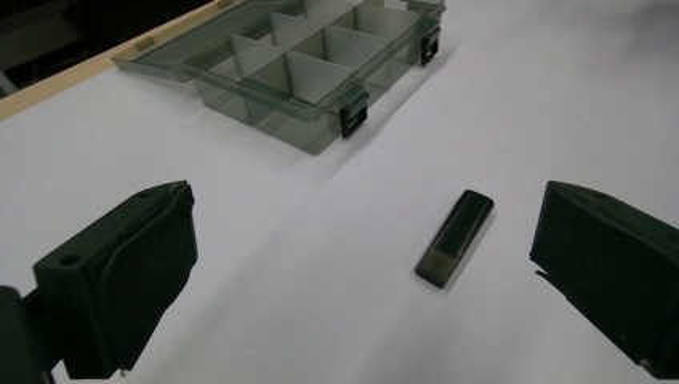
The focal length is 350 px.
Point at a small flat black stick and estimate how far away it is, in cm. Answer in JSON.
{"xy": [455, 236], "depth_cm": 18.4}
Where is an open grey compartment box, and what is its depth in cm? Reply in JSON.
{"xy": [305, 68], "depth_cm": 25.8}
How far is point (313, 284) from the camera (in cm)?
17.9
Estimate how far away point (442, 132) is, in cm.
25.1
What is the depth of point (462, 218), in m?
0.191
